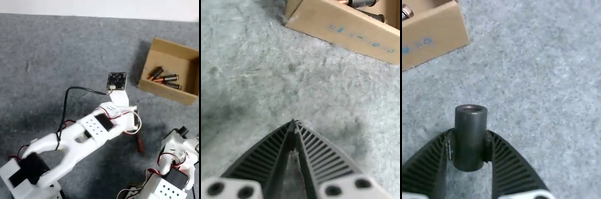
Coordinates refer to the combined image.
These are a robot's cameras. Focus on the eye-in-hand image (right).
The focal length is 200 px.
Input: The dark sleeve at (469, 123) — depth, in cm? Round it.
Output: Roughly 11 cm.
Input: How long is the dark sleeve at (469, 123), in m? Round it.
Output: Roughly 0.04 m.
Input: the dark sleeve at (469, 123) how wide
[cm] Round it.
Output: Roughly 2 cm.
